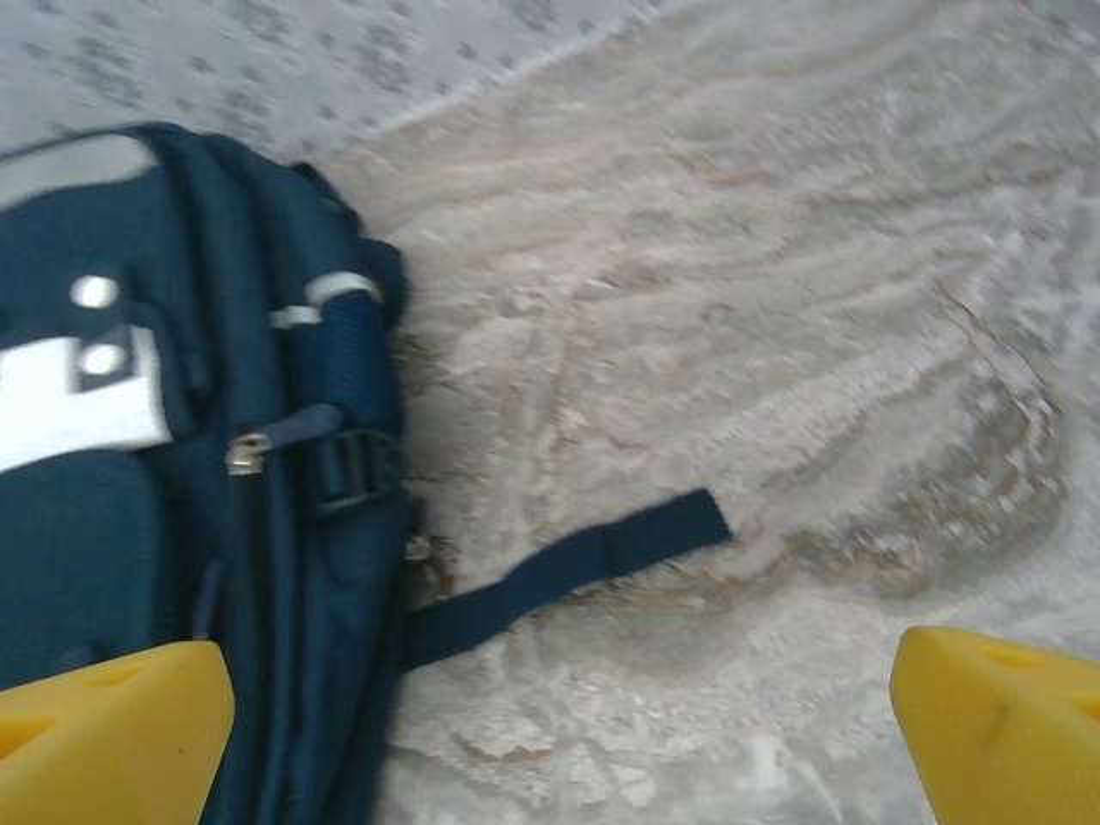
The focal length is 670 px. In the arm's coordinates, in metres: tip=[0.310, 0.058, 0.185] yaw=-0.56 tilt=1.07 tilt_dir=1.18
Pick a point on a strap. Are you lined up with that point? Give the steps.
Strap: at (681, 525)
Where the gripper would land if it went straight down: (707, 775)
Gap right in the image ≈ 0.002 m
Gap up in the image ≈ 0.091 m
Image right, in the arm's axes = (cos(yaw), sin(yaw)) = (cos(-0.56), sin(-0.56)) = (0.847, -0.531)
Image up, in the arm's axes = (-sin(yaw), cos(yaw)) = (0.531, 0.847)
Move = gap right × image right + gap up × image up = 0.002 × (0.847, -0.531) + 0.091 × (0.531, 0.847) = (0.050, 0.076) m
Goal = tip + move = (0.310, 0.058) + (0.050, 0.076) = (0.360, 0.134) m
Distance to move = √(0.050² + 0.076²) = 0.091 m
Lined up (within 0.02 m)? 0.091 ≥ 0.02, so no
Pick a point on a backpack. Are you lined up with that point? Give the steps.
Backpack: at (200, 391)
Where the gripper would land if it went straight down: (707, 775)
Gap right in the image ≈ -0.172 m
Gap up in the image ≈ 0.134 m
Image right, in the arm's axes = (cos(yaw), sin(yaw)) = (cos(-0.56), sin(-0.56)) = (0.847, -0.531)
Image up, in the arm's axes = (-sin(yaw), cos(yaw)) = (0.531, 0.847)
Move = gap right × image right + gap up × image up = -0.172 × (0.847, -0.531) + 0.134 × (0.531, 0.847) = (-0.075, 0.205) m
Goal = tip + move = (0.310, 0.058) + (-0.075, 0.205) = (0.235, 0.263) m
Distance to move = √((-0.075)² + 0.205²) = 0.218 m
Lined up (within 0.02 m)? 0.218 ≥ 0.02, so no
